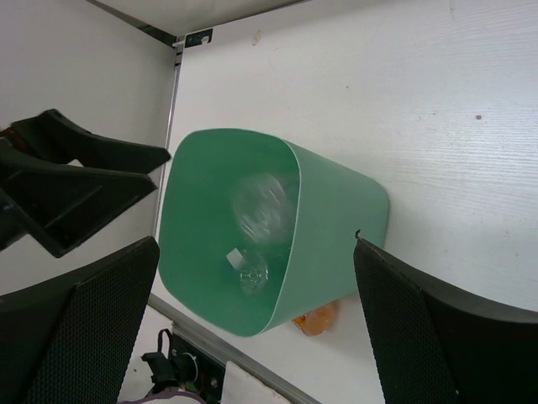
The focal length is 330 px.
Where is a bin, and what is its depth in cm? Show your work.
Pixel: (334, 199)
Endpoints: (221, 327), (302, 147)
Apparent span = sqrt((302 - 221)^2 + (327 - 147)^2) = 197 px
Physical span: about 20.7 cm
Distance from the camera = focal length * physical span / apparent span = 330 * 20.7 / 197 = 34.7 cm
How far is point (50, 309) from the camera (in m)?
0.078
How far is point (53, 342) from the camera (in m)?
0.079
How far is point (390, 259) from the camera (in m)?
0.114
